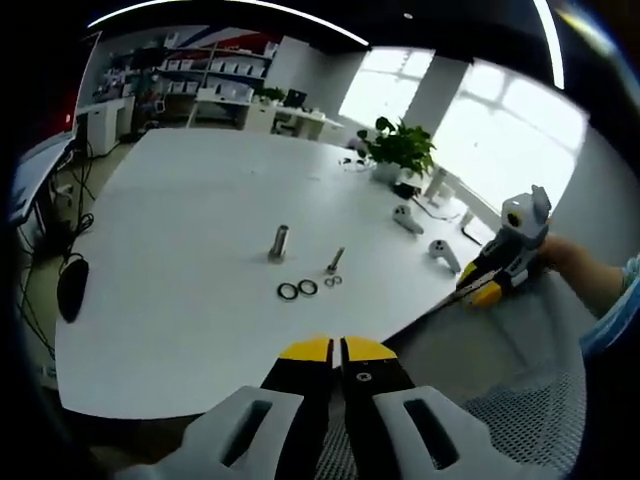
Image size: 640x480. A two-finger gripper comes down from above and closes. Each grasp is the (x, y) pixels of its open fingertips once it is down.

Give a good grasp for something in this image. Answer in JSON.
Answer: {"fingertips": [[264, 236], [296, 247]]}

